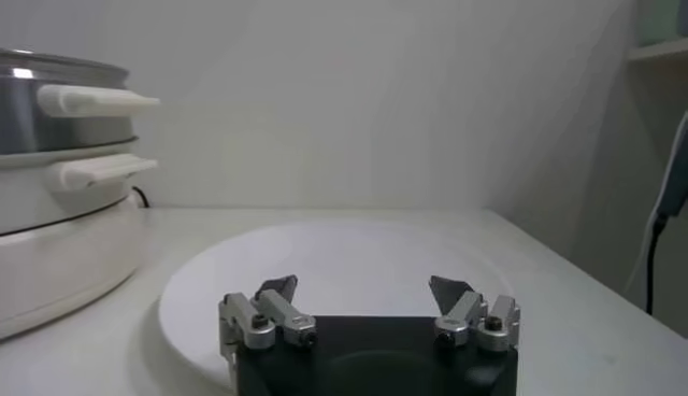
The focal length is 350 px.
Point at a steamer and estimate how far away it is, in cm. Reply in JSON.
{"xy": [53, 109], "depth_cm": 27.1}
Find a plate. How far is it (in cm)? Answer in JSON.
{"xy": [344, 258], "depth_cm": 43.7}
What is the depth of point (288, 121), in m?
0.63
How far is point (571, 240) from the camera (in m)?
0.73
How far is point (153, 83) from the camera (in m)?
0.60
